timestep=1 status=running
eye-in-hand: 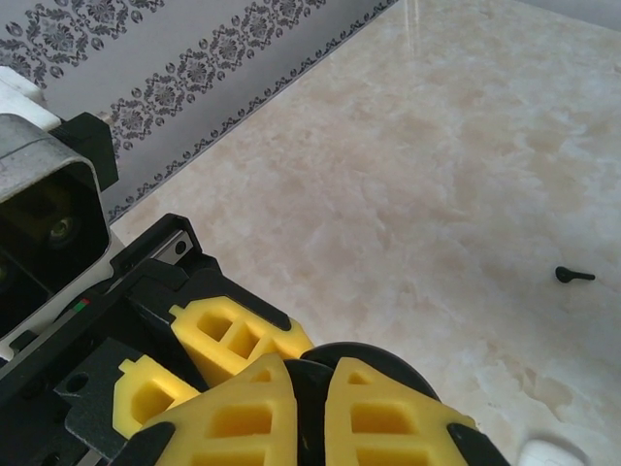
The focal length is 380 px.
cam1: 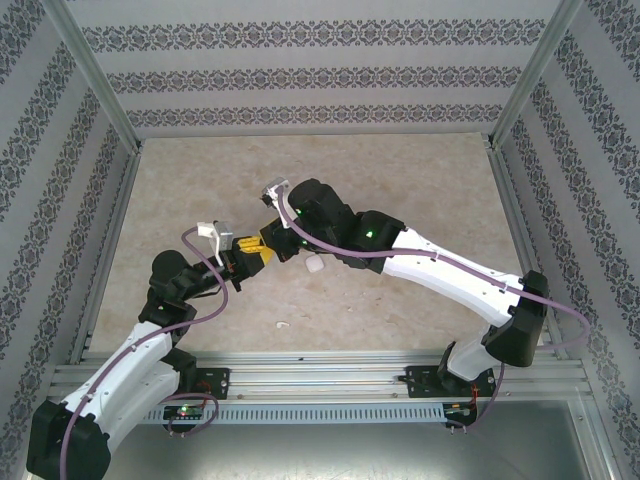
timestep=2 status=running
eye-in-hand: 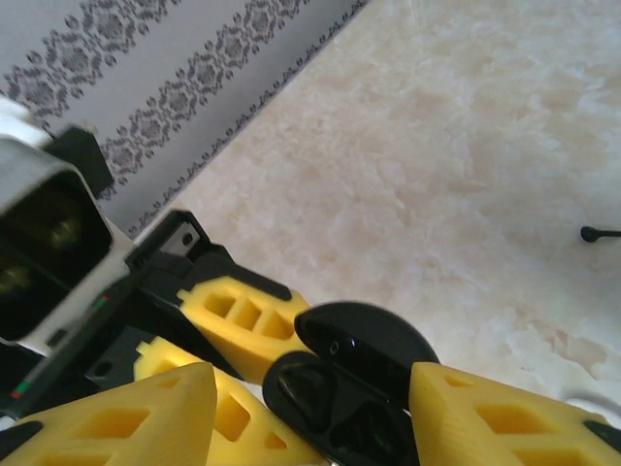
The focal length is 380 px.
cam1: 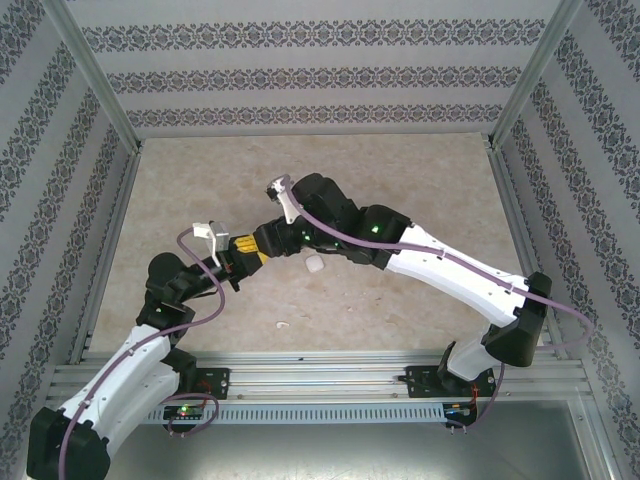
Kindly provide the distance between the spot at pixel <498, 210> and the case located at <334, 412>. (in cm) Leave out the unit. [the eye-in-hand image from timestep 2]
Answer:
36.4
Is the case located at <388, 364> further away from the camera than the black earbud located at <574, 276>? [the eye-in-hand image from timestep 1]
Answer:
nope
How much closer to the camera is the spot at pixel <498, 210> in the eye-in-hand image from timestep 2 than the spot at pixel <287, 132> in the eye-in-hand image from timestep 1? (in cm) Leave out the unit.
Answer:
15.6
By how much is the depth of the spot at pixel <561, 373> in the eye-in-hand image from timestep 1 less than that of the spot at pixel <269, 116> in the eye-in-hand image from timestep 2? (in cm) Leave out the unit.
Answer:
27.2
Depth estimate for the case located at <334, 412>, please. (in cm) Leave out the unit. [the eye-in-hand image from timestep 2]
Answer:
10.4
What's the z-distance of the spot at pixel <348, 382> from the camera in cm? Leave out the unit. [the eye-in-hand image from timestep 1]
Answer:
8.0
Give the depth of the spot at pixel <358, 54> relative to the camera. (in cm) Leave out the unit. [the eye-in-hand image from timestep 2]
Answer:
58.3
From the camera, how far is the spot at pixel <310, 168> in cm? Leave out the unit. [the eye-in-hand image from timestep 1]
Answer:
51.3
